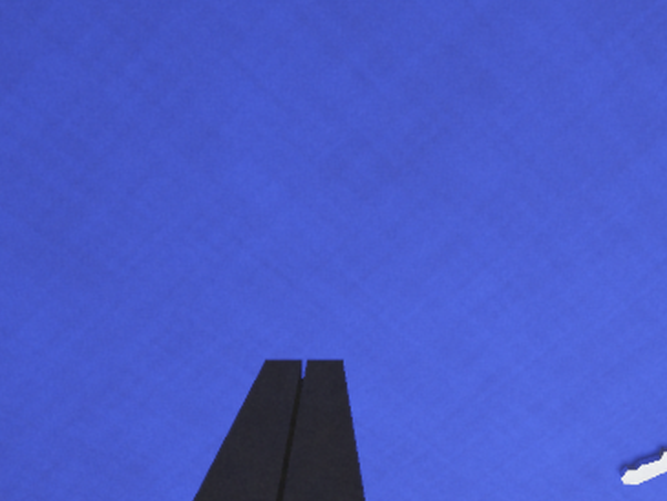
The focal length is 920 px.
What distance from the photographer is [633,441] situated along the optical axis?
27.6 cm

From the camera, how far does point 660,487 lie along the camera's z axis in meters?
0.287

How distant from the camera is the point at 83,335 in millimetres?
242

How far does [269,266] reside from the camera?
0.235 meters

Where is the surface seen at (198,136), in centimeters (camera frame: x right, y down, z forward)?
(-3.1, -2.7, 21.6)

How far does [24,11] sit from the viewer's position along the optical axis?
200 mm

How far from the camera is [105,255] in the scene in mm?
230

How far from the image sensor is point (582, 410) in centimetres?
26.8

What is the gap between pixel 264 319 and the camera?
0.243 meters

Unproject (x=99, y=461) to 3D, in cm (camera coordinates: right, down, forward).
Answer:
(-6.7, 6.0, 26.4)

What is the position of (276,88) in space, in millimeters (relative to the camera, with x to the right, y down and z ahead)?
(-13, -37, 212)

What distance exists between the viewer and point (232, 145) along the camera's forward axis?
21.8 centimetres
